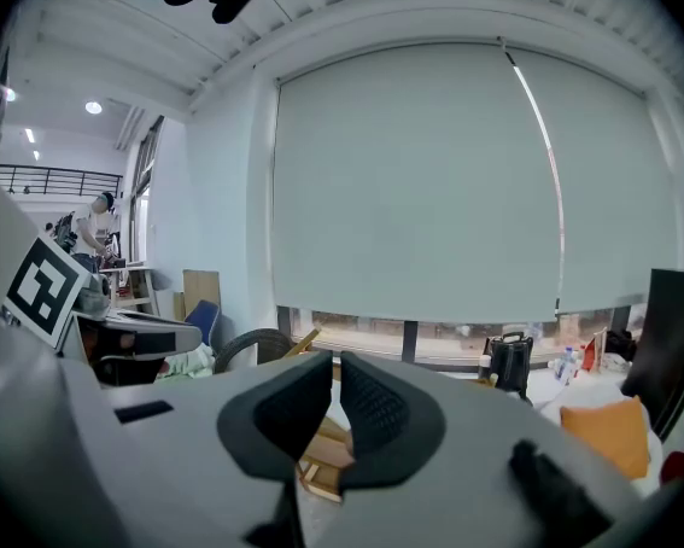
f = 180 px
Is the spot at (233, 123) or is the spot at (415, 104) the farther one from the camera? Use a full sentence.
In terms of distance to the camera, between the spot at (233, 123) and the spot at (415, 104) the larger belongs to the spot at (233, 123).
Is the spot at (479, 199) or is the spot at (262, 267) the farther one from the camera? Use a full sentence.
In terms of distance to the camera, between the spot at (479, 199) and the spot at (262, 267) the larger belongs to the spot at (262, 267).
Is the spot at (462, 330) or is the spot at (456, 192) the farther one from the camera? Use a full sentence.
In terms of distance to the camera, between the spot at (462, 330) and the spot at (456, 192) the larger belongs to the spot at (462, 330).
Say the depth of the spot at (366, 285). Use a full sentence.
Looking through the camera, the spot at (366, 285) is about 100.1 cm away.
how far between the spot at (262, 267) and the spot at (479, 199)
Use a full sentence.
The distance from the spot at (262, 267) to the spot at (479, 199) is 133.2 cm.
